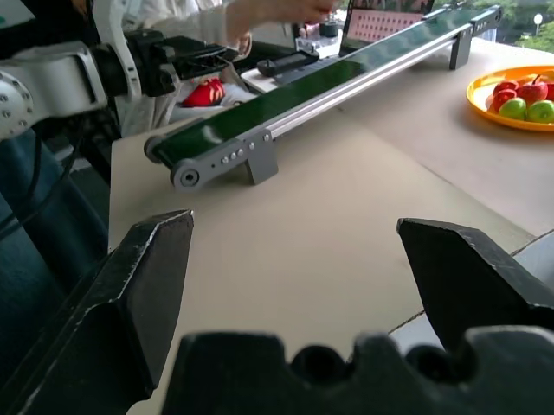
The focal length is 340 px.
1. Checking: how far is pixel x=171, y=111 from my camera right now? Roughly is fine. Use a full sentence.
Pixel x=171, y=111 lies at roughly 82 cm from the camera.
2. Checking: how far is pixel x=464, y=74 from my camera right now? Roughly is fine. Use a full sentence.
Pixel x=464, y=74 lies at roughly 59 cm from the camera.
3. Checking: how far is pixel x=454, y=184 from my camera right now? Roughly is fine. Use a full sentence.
Pixel x=454, y=184 lies at roughly 38 cm from the camera.
